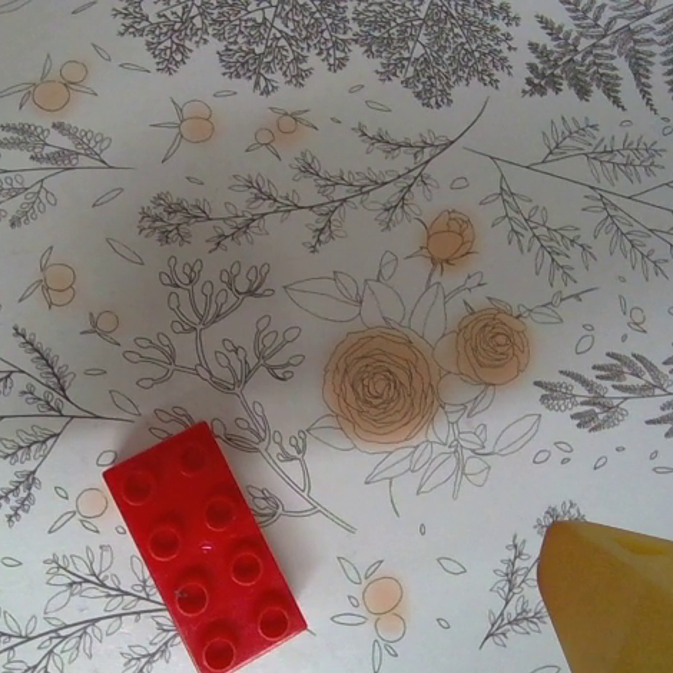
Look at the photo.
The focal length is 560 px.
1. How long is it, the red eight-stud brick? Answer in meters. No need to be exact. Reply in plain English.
About 0.06 m.
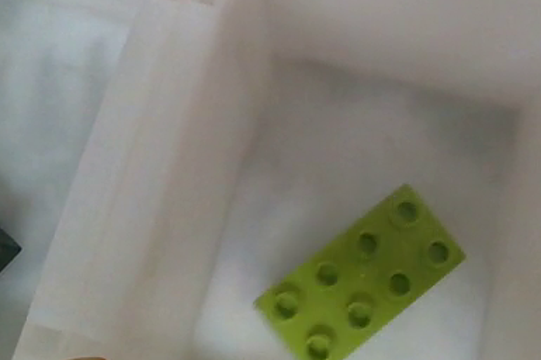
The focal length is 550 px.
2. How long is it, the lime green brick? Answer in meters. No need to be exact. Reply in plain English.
About 0.06 m.
